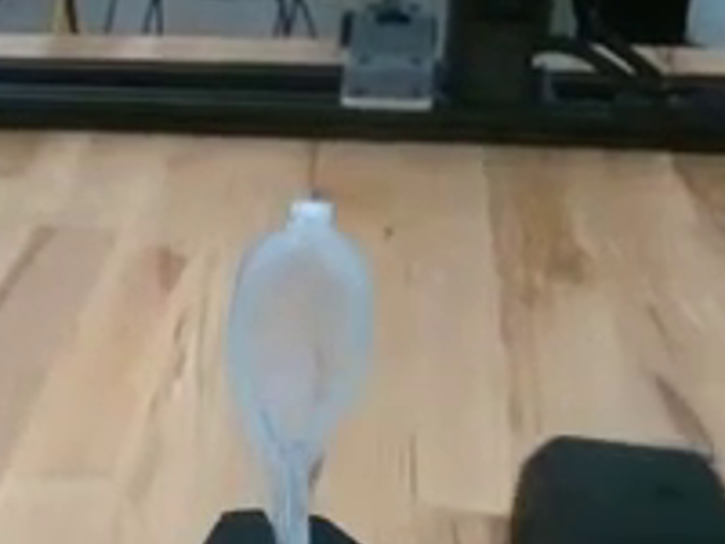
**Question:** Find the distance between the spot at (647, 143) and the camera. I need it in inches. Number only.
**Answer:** 26.6

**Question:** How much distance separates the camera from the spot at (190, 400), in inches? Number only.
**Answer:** 17.5

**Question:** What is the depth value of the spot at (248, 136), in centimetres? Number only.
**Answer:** 67.9

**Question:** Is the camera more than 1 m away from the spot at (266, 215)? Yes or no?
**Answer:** No.

